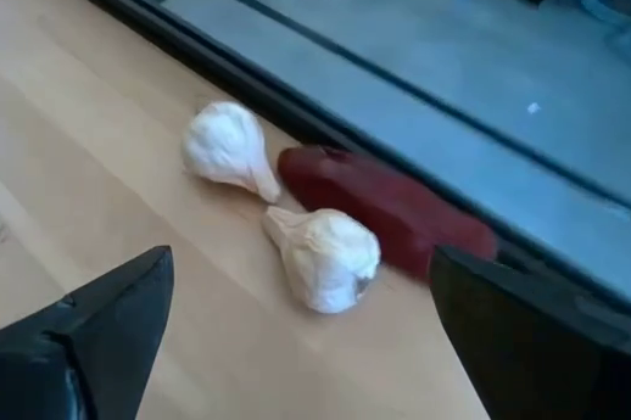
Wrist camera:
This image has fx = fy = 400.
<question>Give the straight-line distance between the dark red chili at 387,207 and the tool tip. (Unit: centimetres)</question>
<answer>The gap is 10.7 centimetres.</answer>
